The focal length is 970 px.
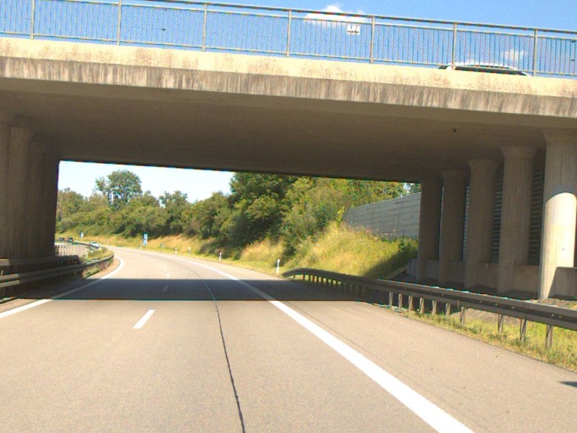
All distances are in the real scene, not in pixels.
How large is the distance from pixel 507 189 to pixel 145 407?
23165 mm

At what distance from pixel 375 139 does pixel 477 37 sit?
6.73 metres

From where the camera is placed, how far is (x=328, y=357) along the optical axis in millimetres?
14231

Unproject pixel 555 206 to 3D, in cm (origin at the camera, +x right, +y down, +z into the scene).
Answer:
(744, -27, 2725)

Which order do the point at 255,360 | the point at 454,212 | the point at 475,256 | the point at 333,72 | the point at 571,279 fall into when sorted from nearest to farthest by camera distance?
the point at 255,360 < the point at 333,72 < the point at 571,279 < the point at 475,256 < the point at 454,212

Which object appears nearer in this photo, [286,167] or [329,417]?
[329,417]

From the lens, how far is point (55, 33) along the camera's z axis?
2381cm

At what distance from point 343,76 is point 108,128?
10167 mm

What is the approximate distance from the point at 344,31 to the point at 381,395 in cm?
1527

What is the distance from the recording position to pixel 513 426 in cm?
872

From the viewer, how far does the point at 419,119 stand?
26.7 meters

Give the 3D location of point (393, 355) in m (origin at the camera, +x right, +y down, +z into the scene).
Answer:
(1.60, 2.01, 14.67)

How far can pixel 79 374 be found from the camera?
1211 centimetres

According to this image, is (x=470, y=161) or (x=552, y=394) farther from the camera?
(x=470, y=161)

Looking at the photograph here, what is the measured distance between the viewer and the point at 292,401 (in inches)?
398

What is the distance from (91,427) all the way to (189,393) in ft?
7.60

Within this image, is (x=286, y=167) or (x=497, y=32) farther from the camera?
(x=286, y=167)

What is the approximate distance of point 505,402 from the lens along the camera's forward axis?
1013cm

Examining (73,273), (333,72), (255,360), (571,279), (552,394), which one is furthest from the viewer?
(73,273)

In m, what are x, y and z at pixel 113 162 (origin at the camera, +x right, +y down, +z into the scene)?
(-7.83, -2.27, 43.04)

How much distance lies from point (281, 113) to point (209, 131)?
473 cm

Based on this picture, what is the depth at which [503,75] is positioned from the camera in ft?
81.7

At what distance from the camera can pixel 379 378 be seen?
11954 mm
